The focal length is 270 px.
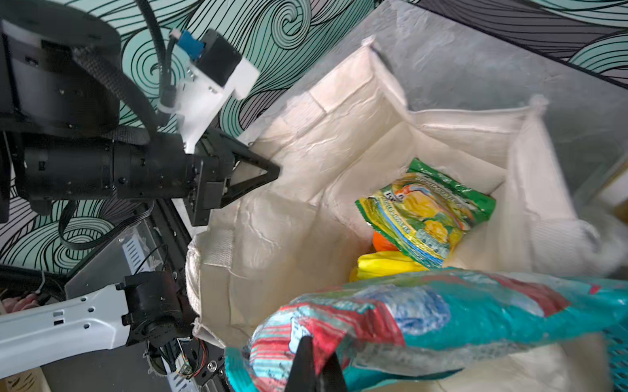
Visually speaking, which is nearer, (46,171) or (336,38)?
(46,171)

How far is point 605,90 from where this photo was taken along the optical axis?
0.44 meters

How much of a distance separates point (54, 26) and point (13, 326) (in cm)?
31.5

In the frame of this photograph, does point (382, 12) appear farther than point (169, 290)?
Yes

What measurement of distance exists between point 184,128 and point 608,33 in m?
0.63

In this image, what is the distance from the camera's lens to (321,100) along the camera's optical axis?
0.26m

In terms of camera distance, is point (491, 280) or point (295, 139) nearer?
point (491, 280)

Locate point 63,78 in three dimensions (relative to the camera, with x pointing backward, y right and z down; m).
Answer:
(-0.155, -0.143, -0.063)

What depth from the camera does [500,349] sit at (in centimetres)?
10.8

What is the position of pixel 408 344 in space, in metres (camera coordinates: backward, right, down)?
(-0.095, 0.033, 0.048)

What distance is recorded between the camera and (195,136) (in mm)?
232

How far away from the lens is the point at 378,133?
1.133ft

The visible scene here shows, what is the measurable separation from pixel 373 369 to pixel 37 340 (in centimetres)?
38.9

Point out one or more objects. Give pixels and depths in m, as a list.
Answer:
- yellow-green packet [423,207]: 0.356 m
- glossy teal-red candy packet [461,312]: 0.103 m
- open cream canvas tote bag [284,224]: 0.329 m

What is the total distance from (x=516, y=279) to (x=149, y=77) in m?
0.61

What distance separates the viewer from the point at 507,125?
181 mm

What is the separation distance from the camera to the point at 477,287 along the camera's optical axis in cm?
11.5

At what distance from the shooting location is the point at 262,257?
29.4cm
